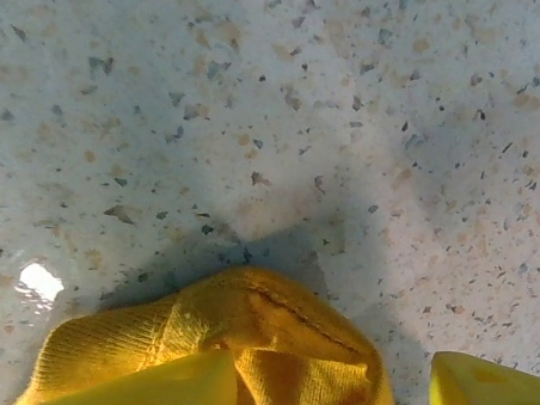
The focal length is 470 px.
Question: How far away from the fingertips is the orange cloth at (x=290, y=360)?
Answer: About 0.9 centimetres.

